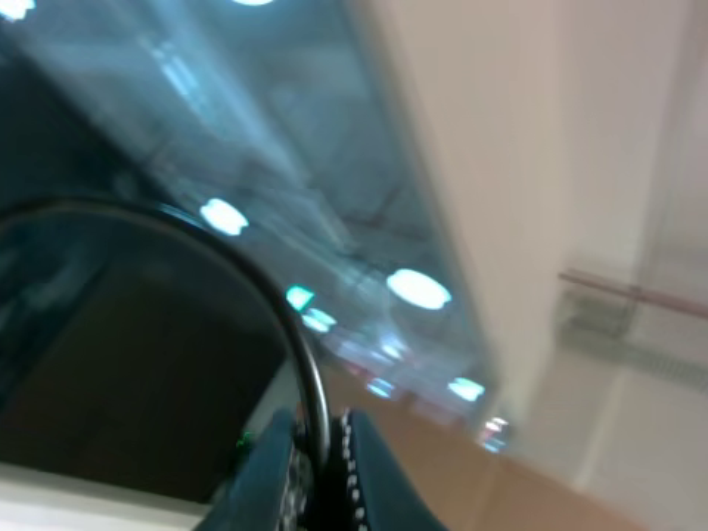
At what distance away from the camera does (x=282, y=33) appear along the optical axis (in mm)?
542

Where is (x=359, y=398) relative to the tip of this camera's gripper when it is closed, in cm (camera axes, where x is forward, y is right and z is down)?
(89.2, 1.6, 24.0)

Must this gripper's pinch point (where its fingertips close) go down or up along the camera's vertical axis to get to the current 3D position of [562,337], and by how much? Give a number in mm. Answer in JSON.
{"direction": "down", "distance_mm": 105}

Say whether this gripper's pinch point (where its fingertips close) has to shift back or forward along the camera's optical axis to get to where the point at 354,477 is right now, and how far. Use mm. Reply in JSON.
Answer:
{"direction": "back", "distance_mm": 25}

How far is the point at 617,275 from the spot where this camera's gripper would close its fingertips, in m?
0.86

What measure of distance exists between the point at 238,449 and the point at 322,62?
0.81 metres

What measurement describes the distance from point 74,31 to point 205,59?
0.25 metres

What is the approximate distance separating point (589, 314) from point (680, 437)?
240mm

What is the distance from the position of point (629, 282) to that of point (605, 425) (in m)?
0.26

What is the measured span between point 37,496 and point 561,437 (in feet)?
2.77

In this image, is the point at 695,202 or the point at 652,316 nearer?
the point at 695,202

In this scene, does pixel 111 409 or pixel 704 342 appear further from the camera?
pixel 111 409

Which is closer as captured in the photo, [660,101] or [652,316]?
[660,101]

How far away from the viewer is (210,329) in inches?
43.71

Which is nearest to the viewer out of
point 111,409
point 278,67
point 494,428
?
point 278,67

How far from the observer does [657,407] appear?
33.77 inches

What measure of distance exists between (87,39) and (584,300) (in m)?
0.93

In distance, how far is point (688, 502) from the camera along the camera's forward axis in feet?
2.58

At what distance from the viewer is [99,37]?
67.5 cm

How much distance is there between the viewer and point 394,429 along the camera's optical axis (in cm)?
93.4

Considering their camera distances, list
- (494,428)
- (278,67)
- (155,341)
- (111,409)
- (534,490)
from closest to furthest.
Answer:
(278,67) < (534,490) < (494,428) < (111,409) < (155,341)

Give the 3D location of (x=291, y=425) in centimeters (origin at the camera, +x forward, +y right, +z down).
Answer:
(8.4, -1.1, 2.8)

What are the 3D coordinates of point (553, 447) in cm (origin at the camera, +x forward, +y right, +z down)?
(86.9, 35.3, 32.4)

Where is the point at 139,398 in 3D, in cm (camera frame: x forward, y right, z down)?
(99.9, -46.2, 28.7)

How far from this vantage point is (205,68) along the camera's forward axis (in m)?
0.63

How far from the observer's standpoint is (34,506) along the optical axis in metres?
0.62

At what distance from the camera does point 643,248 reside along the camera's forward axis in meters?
0.76
